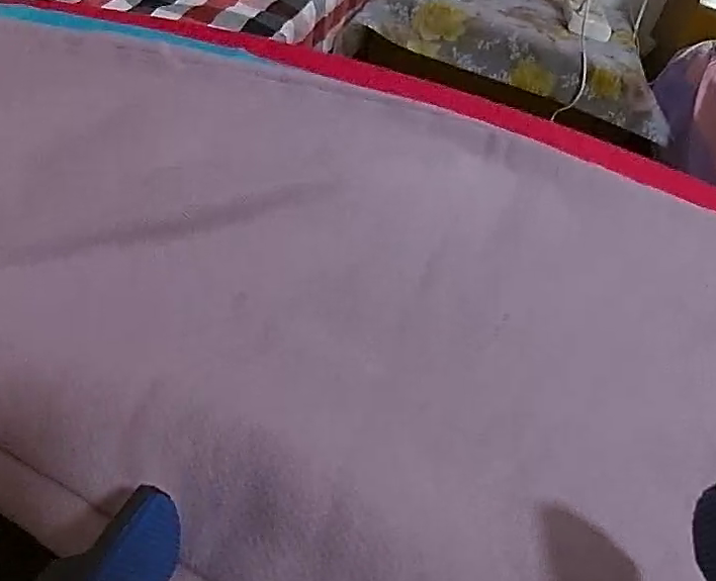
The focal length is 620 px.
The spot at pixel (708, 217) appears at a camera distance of 0.24 meters.
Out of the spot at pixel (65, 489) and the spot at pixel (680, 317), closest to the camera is the spot at pixel (65, 489).
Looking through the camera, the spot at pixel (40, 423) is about 0.13 meters away.
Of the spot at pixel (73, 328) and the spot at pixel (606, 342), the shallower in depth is the spot at pixel (73, 328).
